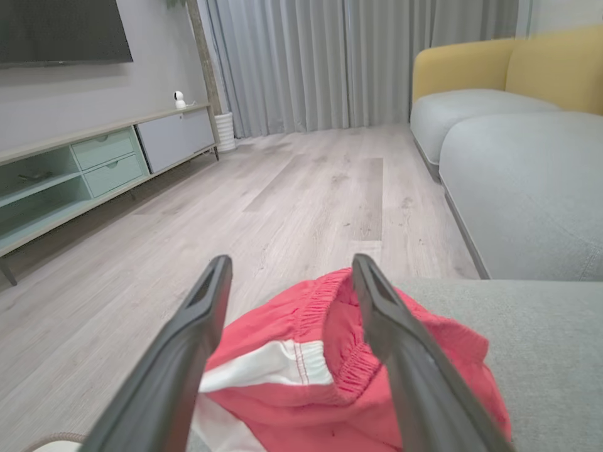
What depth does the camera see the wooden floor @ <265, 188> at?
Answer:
195 cm
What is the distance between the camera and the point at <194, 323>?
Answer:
8 cm
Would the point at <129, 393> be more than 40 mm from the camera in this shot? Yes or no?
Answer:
yes
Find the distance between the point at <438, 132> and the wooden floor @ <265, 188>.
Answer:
102 cm
